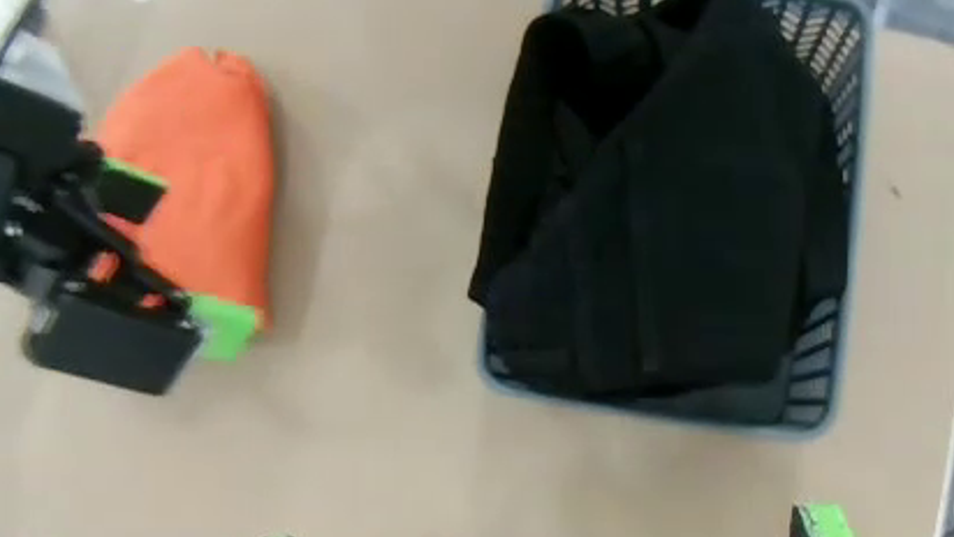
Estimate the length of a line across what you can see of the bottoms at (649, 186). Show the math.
Physical size ≈ 22.2 cm
Endpoints: (493, 165), (848, 215)
Apparent size = √((848 - 493)² + (215 - 165)²) = 359 px
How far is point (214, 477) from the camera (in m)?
0.63
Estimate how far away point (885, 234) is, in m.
0.63
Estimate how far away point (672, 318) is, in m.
0.45
